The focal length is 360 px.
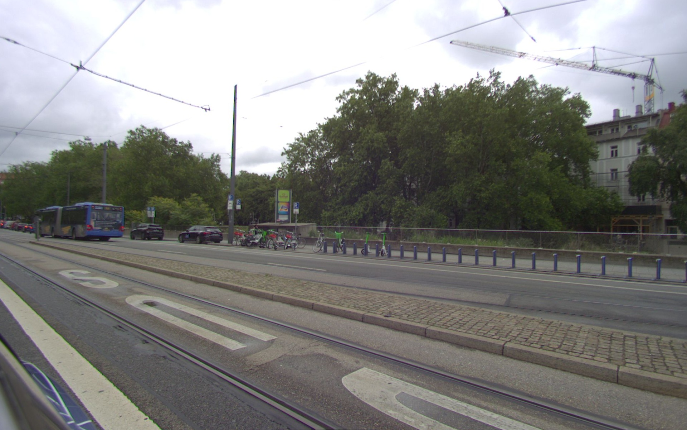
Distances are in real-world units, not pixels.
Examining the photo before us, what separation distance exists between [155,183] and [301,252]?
5017 centimetres

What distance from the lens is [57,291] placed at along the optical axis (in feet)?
23.7

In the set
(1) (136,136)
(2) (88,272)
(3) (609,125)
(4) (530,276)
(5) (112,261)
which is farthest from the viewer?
(1) (136,136)

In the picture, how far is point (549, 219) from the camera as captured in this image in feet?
130

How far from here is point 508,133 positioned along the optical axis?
135 ft

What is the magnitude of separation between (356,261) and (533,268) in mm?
6935

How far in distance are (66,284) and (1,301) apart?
5.30 ft

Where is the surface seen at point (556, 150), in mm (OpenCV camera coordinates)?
(28310, -7953, 46342)

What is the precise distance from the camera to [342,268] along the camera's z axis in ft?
40.2

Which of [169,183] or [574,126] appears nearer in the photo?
[574,126]

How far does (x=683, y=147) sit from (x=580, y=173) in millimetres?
22796

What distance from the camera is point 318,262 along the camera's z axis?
14.5m

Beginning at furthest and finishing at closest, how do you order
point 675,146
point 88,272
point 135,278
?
point 675,146
point 88,272
point 135,278

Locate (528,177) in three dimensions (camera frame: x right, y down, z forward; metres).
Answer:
(21.48, -3.93, 40.24)

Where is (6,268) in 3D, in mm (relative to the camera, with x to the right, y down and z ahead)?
(-10138, 1633, 10932)

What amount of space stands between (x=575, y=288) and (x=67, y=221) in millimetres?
36962

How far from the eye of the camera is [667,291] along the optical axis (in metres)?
8.69

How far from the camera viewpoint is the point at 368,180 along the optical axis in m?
49.6

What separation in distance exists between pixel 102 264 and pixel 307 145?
49370mm

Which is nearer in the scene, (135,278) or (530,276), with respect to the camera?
(135,278)

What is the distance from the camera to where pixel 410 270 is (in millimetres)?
12354

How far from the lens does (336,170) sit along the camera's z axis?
49.2 metres

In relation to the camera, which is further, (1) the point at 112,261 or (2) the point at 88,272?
(1) the point at 112,261
